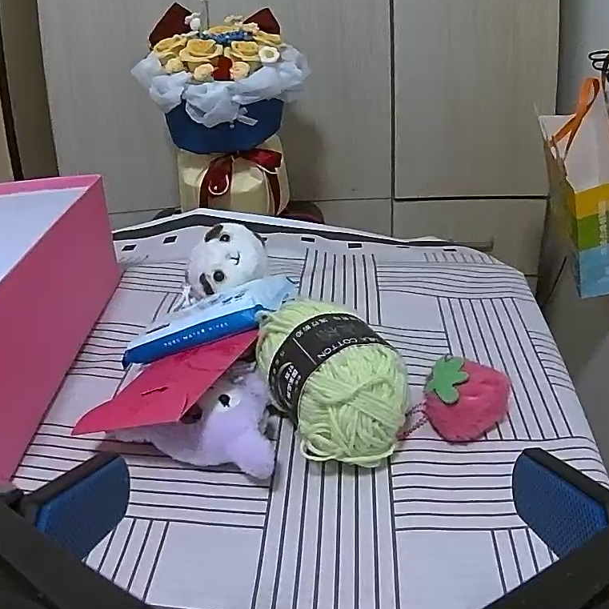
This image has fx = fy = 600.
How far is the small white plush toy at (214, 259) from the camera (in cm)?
49.4
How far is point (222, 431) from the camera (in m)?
0.34
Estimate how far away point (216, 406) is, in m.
0.35
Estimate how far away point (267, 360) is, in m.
0.38
